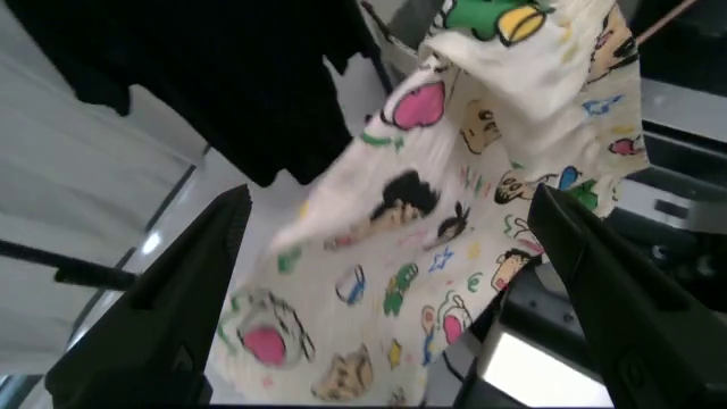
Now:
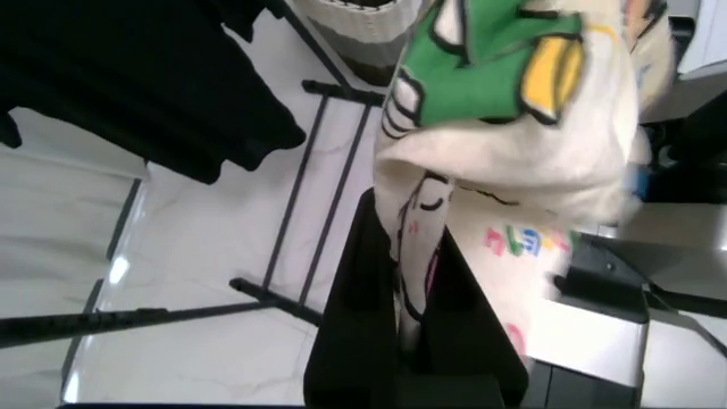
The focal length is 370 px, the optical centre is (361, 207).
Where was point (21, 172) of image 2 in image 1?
[101, 135]
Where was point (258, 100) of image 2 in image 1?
[330, 124]
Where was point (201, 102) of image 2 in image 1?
[283, 114]
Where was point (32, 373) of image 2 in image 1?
[50, 317]
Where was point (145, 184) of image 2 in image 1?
[198, 172]
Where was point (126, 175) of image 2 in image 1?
[185, 160]
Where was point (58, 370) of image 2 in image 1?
[71, 322]
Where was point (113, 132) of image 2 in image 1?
[202, 121]
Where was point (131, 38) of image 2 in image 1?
[247, 49]
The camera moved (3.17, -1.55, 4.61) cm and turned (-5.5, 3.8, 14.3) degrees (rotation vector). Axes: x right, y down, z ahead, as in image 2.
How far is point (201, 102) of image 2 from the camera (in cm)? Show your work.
In image 1: (283, 114)
Lens distortion: small
Corrected for the turn = (283, 114) rotated by (5.5, -3.8, -14.3) degrees = (229, 100)
Shift in x = 229 - 201 = 28 px
Pixels from centre = 229 - 361 = -132 px
Depth = (focal length * move right - pixels from centre * move ahead) / shift = (370 * 3.17 - (-132) * 4.61) / 28 = (1172.9 - (-608.52)) / 28 = 1781.42 / 28 = 63.6 cm
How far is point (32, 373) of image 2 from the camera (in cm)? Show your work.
In image 1: (50, 317)
Lens distortion: small
Corrected for the turn = (50, 317) rotated by (5.5, -3.8, -14.3) degrees = (52, 362)
Shift in x = 52 - 32 = 20 px
Pixels from centre = 52 - 361 = -309 px
Depth = (focal length * move right - pixels from centre * move ahead) / shift = (370 * 3.17 - (-309) * 4.61) / 20 = (1172.9 - (-1424.49)) / 20 = 2597.39 / 20 = 129.9 cm
